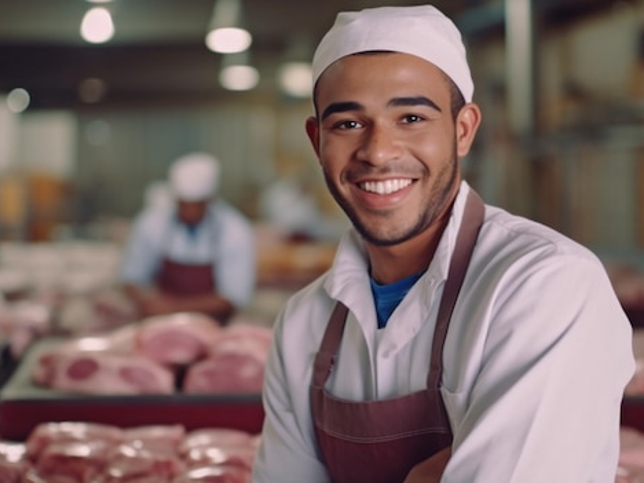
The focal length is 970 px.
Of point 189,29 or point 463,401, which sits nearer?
point 463,401

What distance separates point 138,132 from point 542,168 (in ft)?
28.3

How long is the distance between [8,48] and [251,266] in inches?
292

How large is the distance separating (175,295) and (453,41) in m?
4.16

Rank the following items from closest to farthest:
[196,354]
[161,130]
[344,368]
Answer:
[344,368], [196,354], [161,130]

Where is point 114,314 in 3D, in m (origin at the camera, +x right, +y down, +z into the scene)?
(-1.20, 0.42, 5.60)

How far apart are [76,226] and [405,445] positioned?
456 inches

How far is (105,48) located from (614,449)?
35.7ft

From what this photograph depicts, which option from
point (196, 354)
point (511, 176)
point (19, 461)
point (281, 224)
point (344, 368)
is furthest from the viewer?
point (281, 224)

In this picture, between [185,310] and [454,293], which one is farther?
[185,310]

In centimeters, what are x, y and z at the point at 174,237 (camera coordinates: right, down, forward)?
(-92, -3, 602)

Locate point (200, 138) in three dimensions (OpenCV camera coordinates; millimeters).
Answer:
(-2021, -1713, 16023)

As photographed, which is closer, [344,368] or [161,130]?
[344,368]

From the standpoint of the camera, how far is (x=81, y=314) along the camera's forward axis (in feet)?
18.0

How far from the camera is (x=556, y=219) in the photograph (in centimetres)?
915

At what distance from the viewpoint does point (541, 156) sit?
21.5 ft

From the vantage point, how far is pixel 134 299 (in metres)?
5.84

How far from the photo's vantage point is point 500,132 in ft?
37.5

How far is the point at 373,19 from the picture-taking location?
1836mm

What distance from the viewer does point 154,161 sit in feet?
52.6

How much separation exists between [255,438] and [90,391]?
658 mm

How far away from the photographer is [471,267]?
1837mm

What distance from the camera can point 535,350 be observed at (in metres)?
1.61
